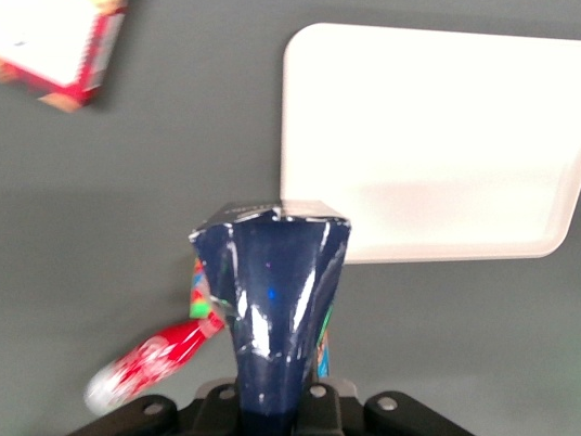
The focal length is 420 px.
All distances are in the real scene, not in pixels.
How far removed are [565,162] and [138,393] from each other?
484mm

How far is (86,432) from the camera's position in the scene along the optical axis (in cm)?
10.3

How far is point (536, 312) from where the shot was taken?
48.1 cm

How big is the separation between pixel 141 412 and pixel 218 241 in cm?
4.8

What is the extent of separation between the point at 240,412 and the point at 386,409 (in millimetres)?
37

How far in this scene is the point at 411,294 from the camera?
1.459ft

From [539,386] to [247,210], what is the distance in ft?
1.858

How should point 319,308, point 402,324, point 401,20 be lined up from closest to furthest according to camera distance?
point 319,308 → point 401,20 → point 402,324

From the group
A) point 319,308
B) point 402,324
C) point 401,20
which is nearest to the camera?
point 319,308

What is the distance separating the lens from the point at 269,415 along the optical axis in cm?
10.0

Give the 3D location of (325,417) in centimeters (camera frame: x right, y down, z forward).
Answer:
(0.9, 4.9, 10.3)

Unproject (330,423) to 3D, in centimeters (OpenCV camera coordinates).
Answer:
(0.9, 4.8, 9.7)

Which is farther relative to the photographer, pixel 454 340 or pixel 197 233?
pixel 454 340

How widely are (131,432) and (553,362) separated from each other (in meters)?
0.568

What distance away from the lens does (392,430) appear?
98 millimetres

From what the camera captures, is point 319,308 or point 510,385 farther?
point 510,385

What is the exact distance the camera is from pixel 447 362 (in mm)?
484

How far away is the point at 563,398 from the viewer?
0.536 meters

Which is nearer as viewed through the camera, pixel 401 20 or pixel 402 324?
pixel 401 20

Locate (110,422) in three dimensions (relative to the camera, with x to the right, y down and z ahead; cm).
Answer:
(-4.5, 5.1, 10.6)

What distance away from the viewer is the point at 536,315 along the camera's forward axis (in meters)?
0.482

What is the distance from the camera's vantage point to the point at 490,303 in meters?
0.466

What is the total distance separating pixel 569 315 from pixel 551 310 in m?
0.029
